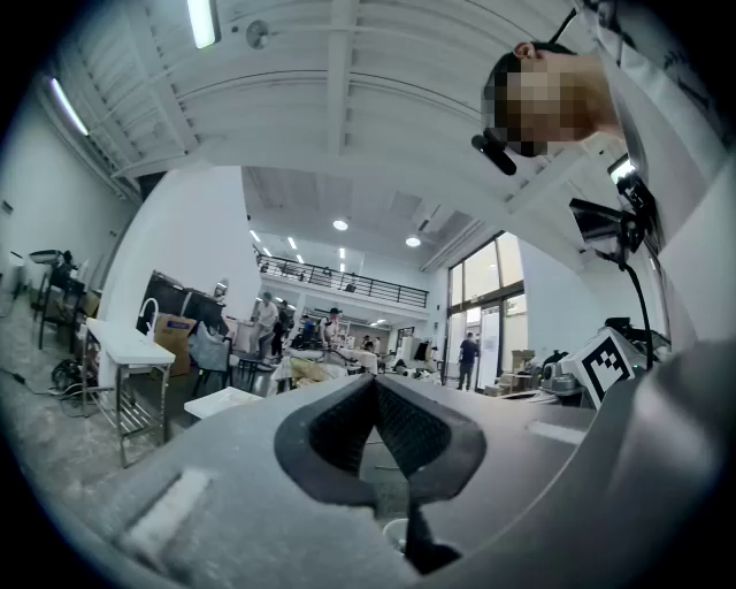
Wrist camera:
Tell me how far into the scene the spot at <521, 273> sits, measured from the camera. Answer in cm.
342.5 centimetres
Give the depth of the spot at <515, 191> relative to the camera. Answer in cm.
138.0 centimetres
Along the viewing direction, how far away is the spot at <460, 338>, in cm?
521.3 centimetres
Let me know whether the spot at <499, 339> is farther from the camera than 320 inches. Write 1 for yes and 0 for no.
0
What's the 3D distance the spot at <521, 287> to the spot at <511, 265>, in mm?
733 millimetres
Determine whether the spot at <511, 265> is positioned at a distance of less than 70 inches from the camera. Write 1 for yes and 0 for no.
0
